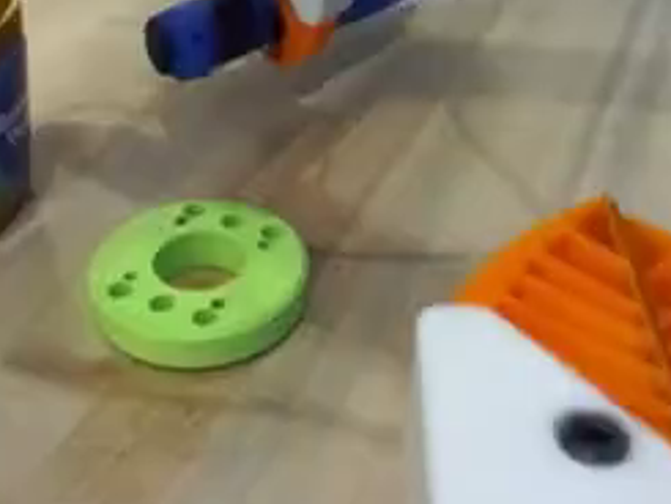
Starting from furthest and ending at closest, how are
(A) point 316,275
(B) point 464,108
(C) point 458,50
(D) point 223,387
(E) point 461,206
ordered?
(C) point 458,50 > (B) point 464,108 > (E) point 461,206 > (A) point 316,275 > (D) point 223,387

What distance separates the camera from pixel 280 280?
0.403 metres

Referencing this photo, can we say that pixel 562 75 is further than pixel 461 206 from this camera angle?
Yes

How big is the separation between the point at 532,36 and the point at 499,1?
53 mm

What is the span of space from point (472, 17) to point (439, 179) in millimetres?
188

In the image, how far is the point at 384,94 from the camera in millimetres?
558

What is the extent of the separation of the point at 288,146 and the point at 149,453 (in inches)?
8.02

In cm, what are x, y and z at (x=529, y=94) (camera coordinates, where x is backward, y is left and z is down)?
(-55.9, -11.1, -9.0)

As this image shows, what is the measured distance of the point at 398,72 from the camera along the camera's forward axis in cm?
57.8

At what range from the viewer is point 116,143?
1.703 ft

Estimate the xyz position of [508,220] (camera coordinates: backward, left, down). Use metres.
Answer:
(-0.467, -0.082, -0.015)

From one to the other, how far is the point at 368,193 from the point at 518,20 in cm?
21.8

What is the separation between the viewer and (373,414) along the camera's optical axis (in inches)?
14.81

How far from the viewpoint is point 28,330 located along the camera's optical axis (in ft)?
1.351

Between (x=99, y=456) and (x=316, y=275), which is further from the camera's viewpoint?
(x=316, y=275)

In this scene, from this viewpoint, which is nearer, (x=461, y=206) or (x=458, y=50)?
(x=461, y=206)

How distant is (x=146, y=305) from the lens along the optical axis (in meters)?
0.392

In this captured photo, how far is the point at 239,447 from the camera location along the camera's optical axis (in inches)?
14.32

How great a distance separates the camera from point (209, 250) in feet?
1.408

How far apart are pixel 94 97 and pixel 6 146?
0.129 m

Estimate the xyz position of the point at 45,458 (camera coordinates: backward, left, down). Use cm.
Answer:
(-36.1, 10.2, 7.2)

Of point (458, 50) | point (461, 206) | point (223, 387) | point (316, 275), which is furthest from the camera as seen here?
point (458, 50)

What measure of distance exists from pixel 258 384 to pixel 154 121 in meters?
0.203
